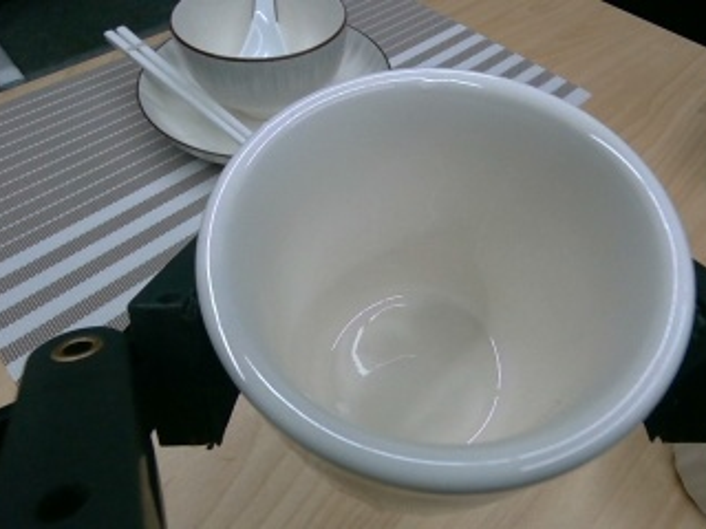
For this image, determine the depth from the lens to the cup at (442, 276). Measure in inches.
5.0 in, roughly.
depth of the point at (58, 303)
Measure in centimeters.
Roughly 28.2 cm.
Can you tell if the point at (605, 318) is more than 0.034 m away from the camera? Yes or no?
Yes.
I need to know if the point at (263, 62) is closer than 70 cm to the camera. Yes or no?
Yes.
